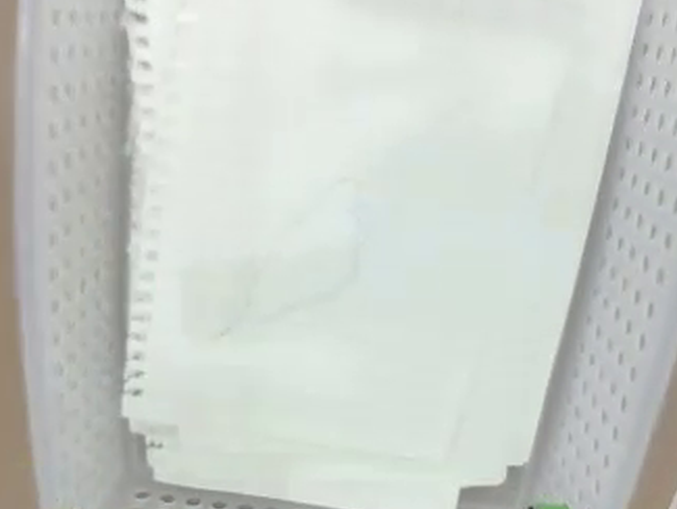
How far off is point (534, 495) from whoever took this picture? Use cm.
32 cm.
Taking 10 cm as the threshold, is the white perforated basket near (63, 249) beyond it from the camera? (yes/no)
Yes.
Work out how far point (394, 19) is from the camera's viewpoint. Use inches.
11 in.
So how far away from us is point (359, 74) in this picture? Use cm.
28 cm.
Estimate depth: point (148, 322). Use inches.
12 in.
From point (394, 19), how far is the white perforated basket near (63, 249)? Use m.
0.14 m.
